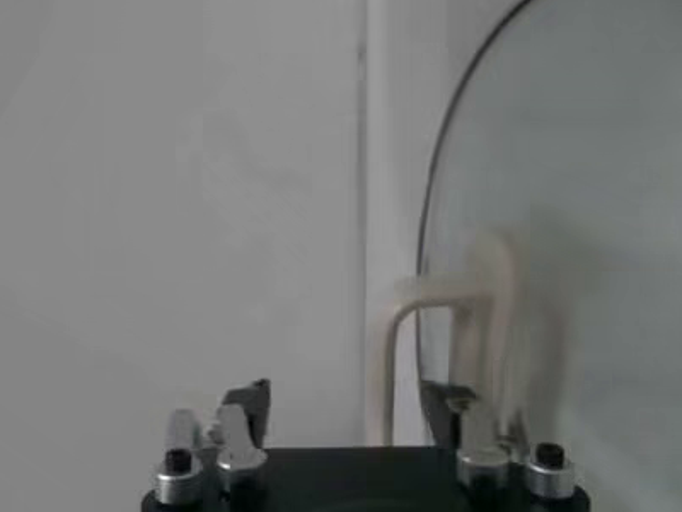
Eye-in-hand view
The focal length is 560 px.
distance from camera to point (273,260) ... 51.1 cm
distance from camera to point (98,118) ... 45.4 cm
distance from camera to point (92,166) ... 46.3 cm
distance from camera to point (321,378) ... 54.7 cm
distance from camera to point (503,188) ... 25.4 cm
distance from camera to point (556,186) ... 21.1 cm
